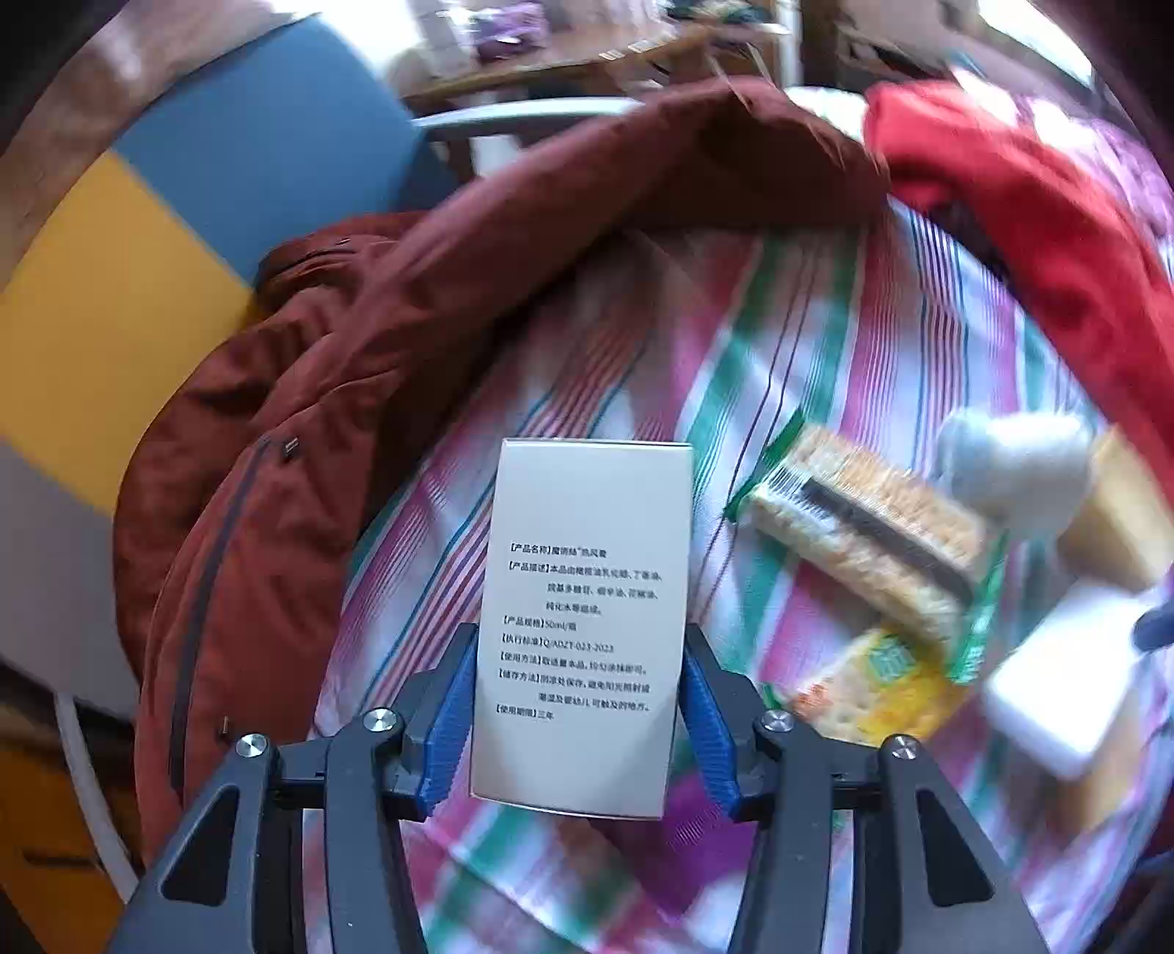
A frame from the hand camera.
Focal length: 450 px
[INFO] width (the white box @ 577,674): 5.0cm.
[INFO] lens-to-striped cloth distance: 19.3cm.
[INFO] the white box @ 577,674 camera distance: 10.3cm.
